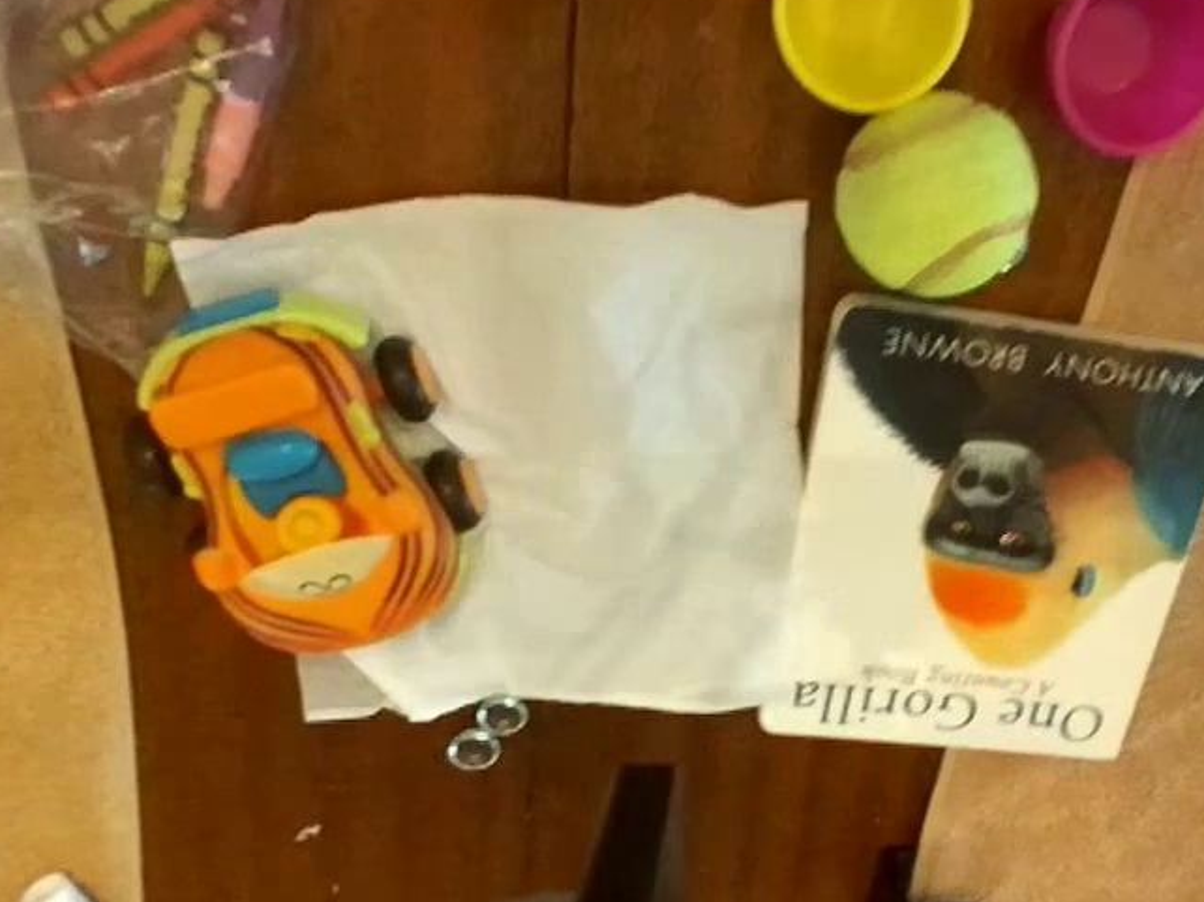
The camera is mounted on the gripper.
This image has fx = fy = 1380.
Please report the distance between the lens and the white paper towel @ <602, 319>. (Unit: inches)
18.7 in

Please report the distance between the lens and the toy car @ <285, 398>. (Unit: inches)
16.8 in

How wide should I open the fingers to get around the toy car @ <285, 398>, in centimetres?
8.1 cm

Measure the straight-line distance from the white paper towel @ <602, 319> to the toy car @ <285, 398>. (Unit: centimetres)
10.9 cm

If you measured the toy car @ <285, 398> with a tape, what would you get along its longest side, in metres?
0.121 m

